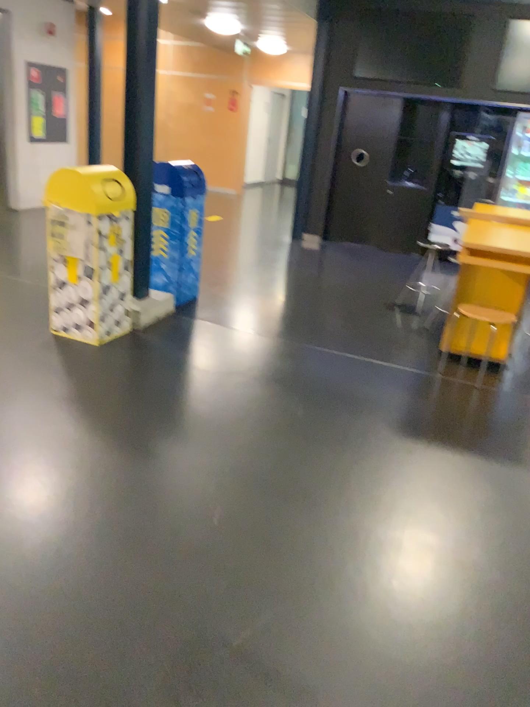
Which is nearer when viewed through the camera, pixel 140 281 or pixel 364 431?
pixel 364 431

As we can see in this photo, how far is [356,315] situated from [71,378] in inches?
97.2

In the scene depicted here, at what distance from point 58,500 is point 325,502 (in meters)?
1.07

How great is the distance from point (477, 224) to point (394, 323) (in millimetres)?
1384

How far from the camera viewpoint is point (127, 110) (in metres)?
3.86

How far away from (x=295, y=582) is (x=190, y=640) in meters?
0.43

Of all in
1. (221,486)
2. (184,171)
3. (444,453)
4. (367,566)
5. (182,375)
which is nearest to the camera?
(367,566)

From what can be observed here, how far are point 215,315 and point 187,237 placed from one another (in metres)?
0.64

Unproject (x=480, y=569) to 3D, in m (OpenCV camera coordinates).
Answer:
(0.80, 0.82, 2.17)

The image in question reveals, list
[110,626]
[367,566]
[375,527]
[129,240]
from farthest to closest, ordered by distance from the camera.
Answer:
1. [129,240]
2. [375,527]
3. [367,566]
4. [110,626]

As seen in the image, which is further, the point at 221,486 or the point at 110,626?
the point at 221,486

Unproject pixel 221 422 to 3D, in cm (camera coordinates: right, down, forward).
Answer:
(-22, 39, 298)

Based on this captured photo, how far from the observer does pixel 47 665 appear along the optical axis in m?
1.60

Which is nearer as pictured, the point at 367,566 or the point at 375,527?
the point at 367,566

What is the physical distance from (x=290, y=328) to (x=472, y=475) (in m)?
1.95

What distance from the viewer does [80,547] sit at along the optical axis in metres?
2.04

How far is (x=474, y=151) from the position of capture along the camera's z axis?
4.60 meters

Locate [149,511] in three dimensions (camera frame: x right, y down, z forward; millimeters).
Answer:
(-444, 638, 2266)

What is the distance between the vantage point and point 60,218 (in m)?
3.57

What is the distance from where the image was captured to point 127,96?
12.6 feet

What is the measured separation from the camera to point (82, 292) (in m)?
3.67

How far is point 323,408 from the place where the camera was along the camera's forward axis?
3.25 metres

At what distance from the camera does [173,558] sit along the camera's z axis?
2043mm
